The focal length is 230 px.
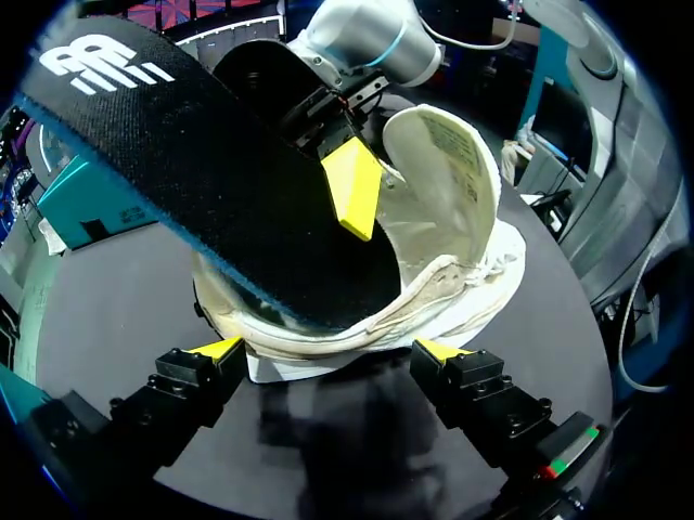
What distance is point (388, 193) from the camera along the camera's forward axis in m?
0.141

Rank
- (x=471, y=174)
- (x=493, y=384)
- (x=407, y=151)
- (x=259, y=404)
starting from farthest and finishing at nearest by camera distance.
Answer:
(x=259, y=404), (x=407, y=151), (x=471, y=174), (x=493, y=384)

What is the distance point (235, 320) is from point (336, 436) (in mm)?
118

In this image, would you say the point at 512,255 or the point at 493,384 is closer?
the point at 493,384

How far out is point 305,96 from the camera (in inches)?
4.96

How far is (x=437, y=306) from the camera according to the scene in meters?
0.111

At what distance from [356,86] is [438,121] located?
70 millimetres

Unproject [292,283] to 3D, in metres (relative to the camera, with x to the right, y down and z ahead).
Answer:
(-0.014, 0.007, 0.067)

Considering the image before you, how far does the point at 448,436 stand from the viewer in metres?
0.126

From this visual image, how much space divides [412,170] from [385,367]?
14.5 centimetres

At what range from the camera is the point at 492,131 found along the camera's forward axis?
8.455ft

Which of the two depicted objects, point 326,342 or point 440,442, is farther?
point 440,442

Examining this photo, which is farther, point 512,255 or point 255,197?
point 512,255

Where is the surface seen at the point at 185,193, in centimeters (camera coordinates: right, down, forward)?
(-3.7, -1.6, 4.5)

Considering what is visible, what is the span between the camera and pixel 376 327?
0.330 feet

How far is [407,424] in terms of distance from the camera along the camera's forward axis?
0.137 m

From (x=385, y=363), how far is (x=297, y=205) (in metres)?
0.146

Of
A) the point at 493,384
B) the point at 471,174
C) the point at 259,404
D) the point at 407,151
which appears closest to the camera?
the point at 493,384

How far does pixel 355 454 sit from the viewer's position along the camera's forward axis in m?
0.123

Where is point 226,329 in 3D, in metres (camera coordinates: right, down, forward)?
(-0.056, 0.035, 0.100)

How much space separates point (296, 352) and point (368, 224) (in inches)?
2.68

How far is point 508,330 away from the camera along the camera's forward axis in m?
0.178

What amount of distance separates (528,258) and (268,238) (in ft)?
1.073
